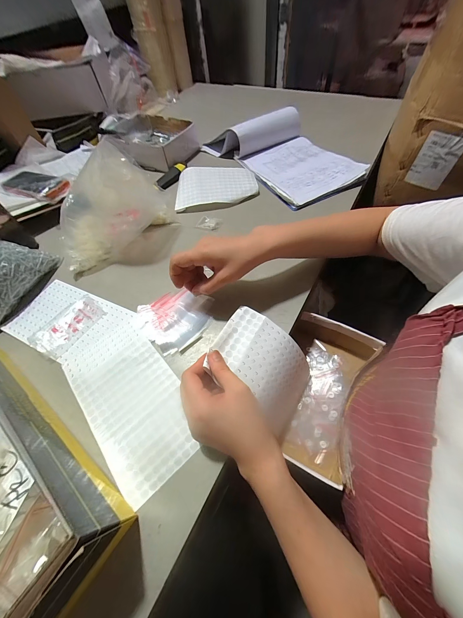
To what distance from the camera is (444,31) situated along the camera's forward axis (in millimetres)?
433

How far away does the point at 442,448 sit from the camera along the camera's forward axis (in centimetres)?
16.7

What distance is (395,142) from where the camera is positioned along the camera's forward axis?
22.16 inches

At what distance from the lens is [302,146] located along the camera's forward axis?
0.650 meters

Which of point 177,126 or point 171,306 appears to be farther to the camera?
point 177,126

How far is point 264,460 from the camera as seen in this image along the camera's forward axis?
0.816 feet

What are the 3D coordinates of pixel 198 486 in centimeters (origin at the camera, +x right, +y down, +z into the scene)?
(-3.8, 20.5, 26.9)

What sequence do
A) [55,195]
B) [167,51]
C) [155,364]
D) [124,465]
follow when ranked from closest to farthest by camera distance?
1. [124,465]
2. [155,364]
3. [55,195]
4. [167,51]

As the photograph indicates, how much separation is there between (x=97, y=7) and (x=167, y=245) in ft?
2.925

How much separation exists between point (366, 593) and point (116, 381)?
36.5 cm

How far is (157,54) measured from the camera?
2.934 ft

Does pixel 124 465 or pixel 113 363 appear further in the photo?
pixel 113 363

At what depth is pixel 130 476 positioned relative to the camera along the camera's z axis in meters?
0.277

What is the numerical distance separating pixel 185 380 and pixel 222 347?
0.240ft

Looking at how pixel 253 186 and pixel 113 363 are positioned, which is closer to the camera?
pixel 113 363

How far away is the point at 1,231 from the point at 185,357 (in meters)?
0.467

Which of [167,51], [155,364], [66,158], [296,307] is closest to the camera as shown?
[155,364]

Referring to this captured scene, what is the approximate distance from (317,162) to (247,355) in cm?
55.4

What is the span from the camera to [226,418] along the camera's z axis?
246 mm

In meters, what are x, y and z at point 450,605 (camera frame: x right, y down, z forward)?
(0.123, 0.167, 0.131)

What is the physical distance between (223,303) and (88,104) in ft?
2.563

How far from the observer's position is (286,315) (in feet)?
1.246

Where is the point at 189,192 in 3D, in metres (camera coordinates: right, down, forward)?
(-0.101, -0.279, 0.555)
